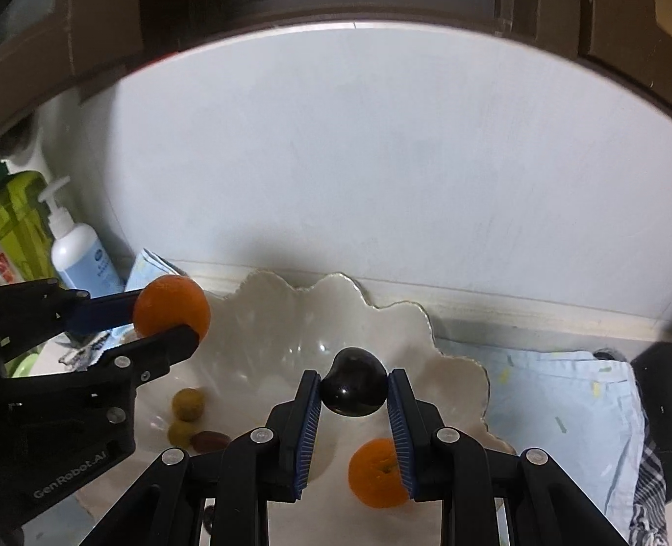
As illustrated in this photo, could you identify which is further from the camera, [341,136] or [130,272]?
[130,272]

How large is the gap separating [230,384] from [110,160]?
233mm

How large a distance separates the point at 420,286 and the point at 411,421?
0.165m

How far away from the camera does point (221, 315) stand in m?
0.232

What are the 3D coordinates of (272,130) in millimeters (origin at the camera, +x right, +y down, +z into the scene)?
(-41, -91, 174)

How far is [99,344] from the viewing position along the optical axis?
0.865 ft

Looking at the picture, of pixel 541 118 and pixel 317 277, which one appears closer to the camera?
pixel 541 118

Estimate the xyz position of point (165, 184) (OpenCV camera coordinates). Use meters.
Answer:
(-0.142, -0.076, 0.217)

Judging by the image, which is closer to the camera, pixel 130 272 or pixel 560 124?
pixel 560 124

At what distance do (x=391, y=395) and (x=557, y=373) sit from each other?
206 mm

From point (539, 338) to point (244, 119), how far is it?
29.2 cm

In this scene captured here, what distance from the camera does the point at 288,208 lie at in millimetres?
214

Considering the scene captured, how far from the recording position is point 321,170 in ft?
0.618

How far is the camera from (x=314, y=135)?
172 mm

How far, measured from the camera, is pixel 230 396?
222mm

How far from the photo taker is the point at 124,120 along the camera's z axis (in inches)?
7.02

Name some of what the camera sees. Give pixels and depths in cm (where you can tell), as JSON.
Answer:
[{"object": "green dish soap bottle", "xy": [16, 224]}, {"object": "pale blue cloth", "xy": [565, 391], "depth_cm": 19.0}]

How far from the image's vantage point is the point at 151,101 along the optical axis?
0.548 ft
